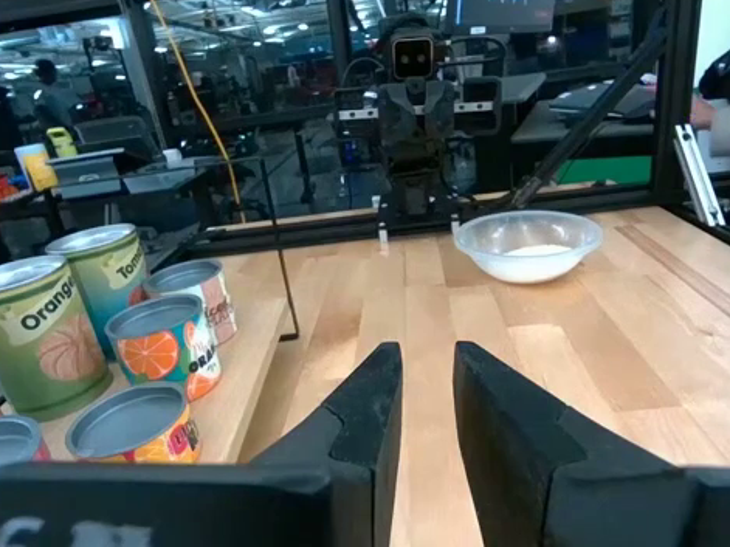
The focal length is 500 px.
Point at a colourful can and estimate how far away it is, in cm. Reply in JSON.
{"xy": [158, 330], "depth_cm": 31.5}
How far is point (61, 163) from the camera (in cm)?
198.5
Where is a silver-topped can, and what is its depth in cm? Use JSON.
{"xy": [196, 278], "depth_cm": 41.2}
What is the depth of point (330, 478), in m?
0.035
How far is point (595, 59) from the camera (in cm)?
330.5
